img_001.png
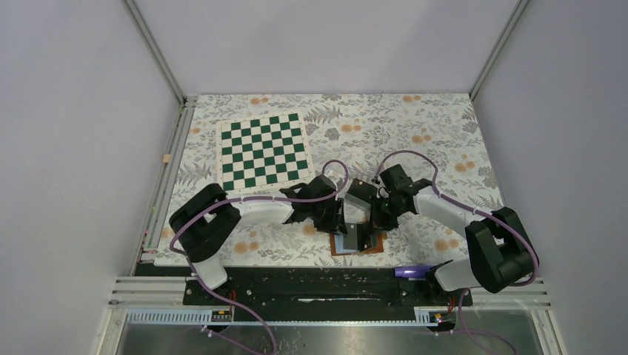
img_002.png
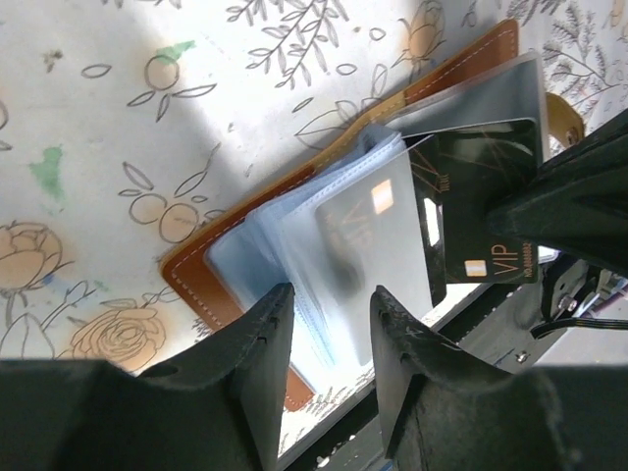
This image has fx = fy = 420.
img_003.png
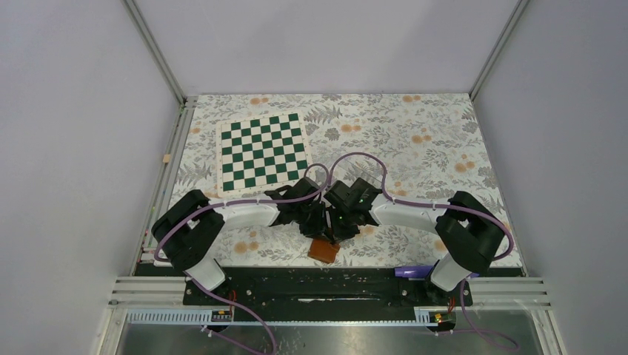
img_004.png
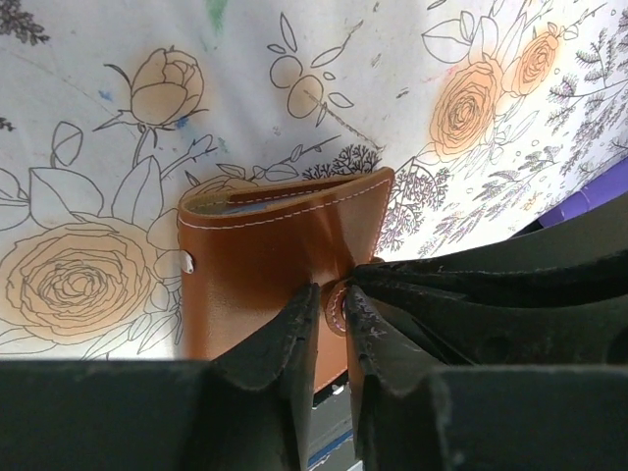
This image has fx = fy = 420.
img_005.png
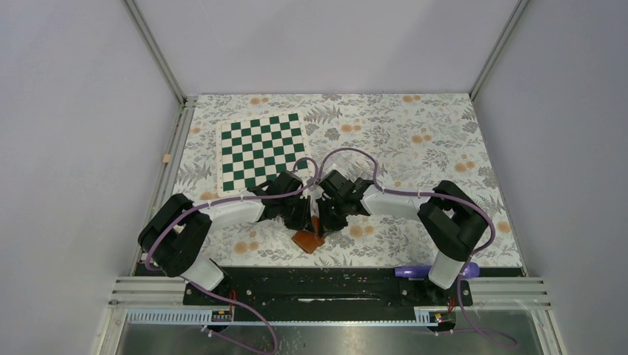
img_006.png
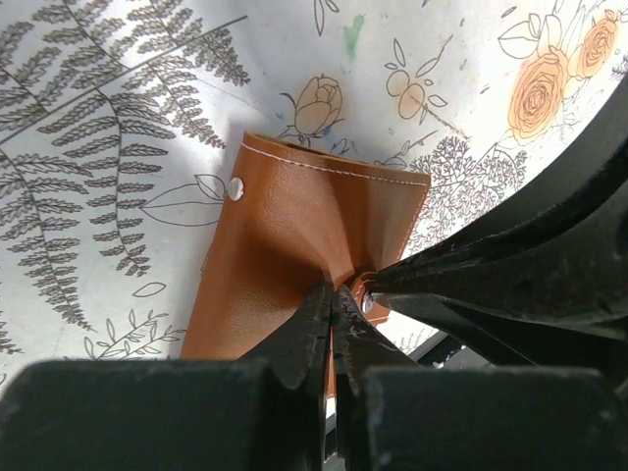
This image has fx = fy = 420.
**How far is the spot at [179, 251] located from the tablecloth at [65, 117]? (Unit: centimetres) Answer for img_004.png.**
About 4.8 cm.

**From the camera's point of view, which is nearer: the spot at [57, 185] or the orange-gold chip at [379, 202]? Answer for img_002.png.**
The spot at [57, 185] is nearer.

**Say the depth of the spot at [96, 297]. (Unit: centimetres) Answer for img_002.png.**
About 12.4 cm.

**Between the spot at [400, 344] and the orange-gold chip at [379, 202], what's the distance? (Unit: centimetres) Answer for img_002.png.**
Straight line: 6.9 cm.

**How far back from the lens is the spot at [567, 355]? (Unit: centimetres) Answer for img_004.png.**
6.9 cm.

